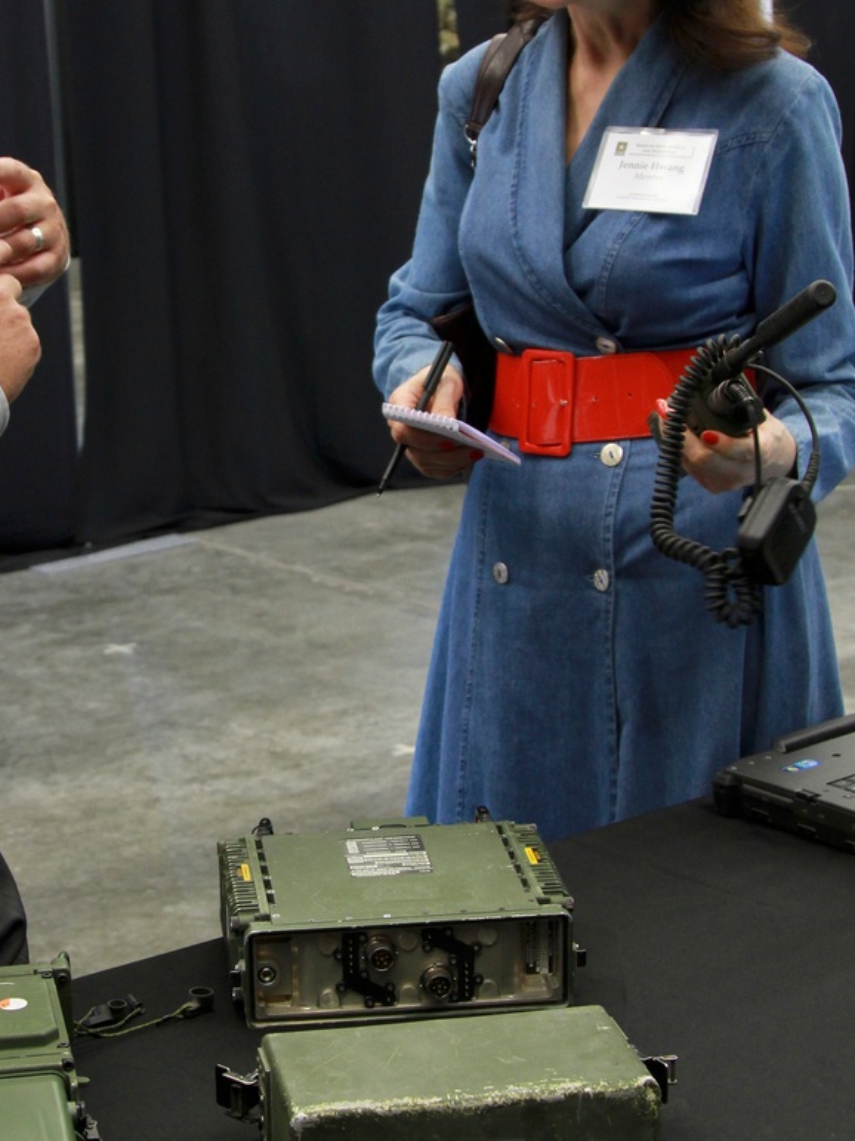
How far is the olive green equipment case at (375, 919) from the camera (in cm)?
124.9
